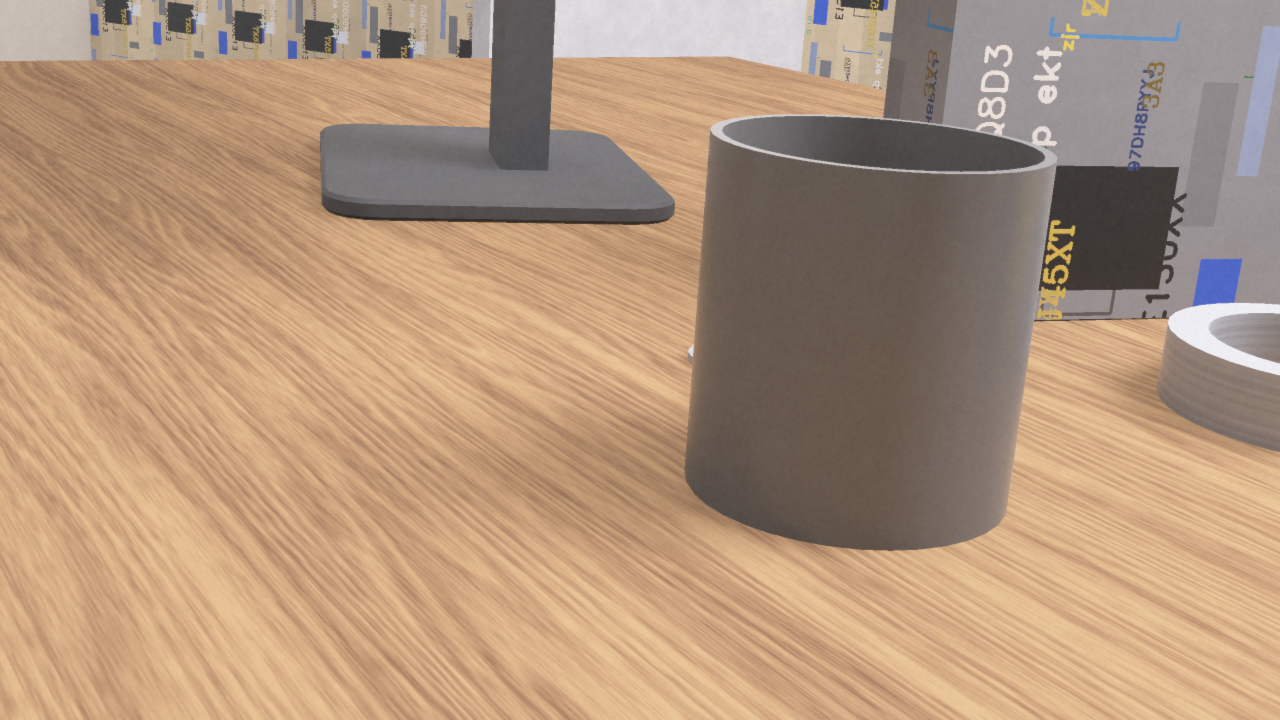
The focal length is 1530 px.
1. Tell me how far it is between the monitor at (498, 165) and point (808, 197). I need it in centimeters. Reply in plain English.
Somewhere around 45.3 cm.
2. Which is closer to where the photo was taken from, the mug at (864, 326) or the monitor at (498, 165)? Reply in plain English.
the mug
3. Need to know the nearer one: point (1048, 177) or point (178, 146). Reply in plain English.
Point (1048, 177) is nearer.
